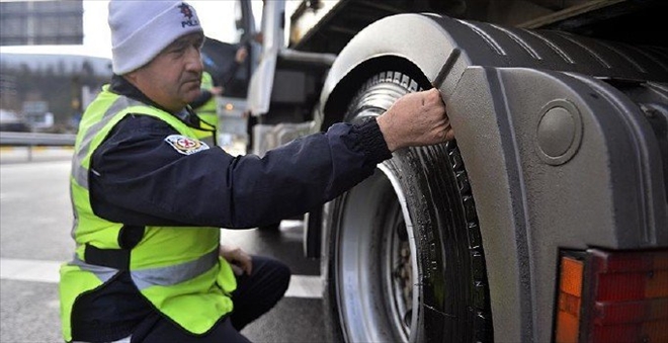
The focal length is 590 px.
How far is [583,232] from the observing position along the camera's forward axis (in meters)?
0.95

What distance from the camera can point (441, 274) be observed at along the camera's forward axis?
4.55ft

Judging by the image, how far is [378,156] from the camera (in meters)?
1.38

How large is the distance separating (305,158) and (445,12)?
1138mm

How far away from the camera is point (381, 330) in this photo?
208 centimetres

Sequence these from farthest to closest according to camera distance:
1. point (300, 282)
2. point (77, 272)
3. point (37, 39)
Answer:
point (37, 39) → point (300, 282) → point (77, 272)

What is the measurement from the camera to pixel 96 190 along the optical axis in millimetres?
1649

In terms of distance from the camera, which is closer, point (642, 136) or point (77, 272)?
point (642, 136)

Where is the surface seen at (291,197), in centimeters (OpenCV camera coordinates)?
(-10, 6, 141)

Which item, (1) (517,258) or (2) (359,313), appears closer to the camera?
(1) (517,258)

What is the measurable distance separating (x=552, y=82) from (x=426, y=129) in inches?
14.5

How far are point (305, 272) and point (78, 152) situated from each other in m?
2.57

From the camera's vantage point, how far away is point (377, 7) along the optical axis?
7.96 feet

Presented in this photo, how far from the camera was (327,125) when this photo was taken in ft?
7.30

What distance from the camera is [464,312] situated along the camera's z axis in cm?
131

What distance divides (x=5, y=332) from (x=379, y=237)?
6.70ft

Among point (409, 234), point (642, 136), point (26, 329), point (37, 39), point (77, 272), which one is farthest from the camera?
point (37, 39)

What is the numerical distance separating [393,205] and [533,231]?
3.53 ft

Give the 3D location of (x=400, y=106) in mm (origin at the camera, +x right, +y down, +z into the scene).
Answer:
(154, -150, 1378)

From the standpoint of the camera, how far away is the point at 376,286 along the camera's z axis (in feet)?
7.08

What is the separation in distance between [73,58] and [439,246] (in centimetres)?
2552

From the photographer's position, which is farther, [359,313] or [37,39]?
[37,39]

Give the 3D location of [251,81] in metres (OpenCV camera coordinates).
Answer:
(-0.80, -0.87, 5.76)
